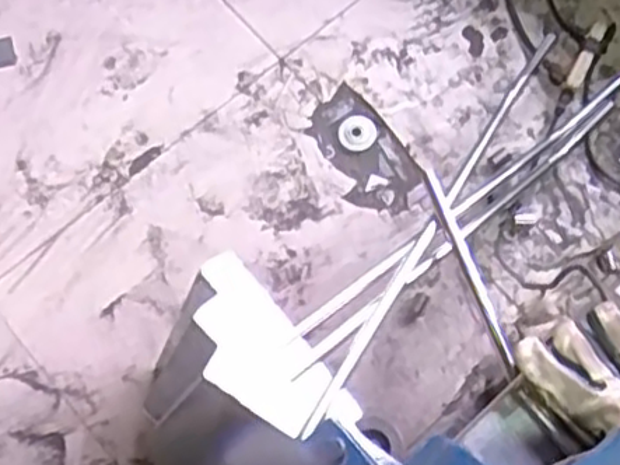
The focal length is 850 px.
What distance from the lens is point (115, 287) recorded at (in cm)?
131.6

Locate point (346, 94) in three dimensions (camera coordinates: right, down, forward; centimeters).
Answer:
(5.8, -22.0, 136.3)

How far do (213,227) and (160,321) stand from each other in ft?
0.540

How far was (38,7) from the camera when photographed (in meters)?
1.443

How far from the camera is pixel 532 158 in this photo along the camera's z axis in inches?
50.44

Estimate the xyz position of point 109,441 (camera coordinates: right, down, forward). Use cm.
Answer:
(-28.9, 30.3, 124.7)

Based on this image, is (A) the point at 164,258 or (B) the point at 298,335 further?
(A) the point at 164,258

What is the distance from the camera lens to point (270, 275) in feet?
4.263

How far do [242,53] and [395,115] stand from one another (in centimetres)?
26.3

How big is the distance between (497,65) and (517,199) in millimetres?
232

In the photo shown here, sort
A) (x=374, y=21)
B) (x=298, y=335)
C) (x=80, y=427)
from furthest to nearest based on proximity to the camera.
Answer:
(x=374, y=21) → (x=80, y=427) → (x=298, y=335)

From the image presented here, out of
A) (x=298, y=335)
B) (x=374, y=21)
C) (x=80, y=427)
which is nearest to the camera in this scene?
(x=298, y=335)

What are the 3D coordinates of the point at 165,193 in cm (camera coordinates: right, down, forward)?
(-22.6, -6.0, 135.0)

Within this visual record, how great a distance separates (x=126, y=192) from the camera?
1.350 metres

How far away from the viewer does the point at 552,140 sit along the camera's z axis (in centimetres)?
131.1

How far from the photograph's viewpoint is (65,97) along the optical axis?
1384 mm

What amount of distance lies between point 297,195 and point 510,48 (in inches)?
16.51

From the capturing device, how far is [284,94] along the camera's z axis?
1366 mm

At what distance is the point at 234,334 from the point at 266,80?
51.9cm

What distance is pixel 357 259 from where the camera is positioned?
1.305 metres

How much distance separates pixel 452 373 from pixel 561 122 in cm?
42.8

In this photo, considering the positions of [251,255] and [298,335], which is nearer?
[298,335]
